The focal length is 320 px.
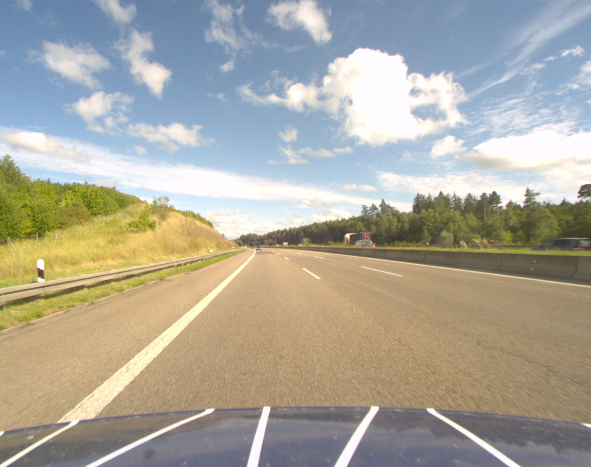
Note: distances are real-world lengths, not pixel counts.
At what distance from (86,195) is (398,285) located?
5472 centimetres

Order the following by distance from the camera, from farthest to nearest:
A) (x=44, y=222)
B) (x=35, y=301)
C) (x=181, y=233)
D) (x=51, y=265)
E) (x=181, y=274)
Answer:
(x=181, y=233) → (x=44, y=222) → (x=181, y=274) → (x=51, y=265) → (x=35, y=301)

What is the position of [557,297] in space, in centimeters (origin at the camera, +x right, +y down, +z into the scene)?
(688, 171, 910)

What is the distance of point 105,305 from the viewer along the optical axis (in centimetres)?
923

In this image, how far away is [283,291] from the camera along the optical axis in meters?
10.9

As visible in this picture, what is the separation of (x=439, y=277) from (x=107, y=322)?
12.5 meters

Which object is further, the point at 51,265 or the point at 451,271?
the point at 451,271

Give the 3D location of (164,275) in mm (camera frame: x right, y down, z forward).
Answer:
(-6838, 2201, 15901)

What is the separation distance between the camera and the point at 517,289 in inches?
408

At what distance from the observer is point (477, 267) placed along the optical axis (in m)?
16.9

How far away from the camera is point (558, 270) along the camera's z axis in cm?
1259

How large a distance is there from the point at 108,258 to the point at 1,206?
14.3m

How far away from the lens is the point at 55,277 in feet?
39.1

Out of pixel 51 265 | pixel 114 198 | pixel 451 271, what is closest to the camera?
pixel 51 265

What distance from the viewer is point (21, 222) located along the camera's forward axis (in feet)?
80.4

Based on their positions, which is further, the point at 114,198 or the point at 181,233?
the point at 114,198

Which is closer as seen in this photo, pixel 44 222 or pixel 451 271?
pixel 451 271

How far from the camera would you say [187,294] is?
10.7 metres

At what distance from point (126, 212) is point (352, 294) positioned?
54.0m

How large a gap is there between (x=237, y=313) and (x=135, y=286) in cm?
670

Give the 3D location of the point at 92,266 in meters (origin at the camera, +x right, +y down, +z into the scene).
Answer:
(-10.16, 1.62, 14.94)

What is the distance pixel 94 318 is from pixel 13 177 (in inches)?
2831

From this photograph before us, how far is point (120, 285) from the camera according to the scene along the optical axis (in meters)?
12.0
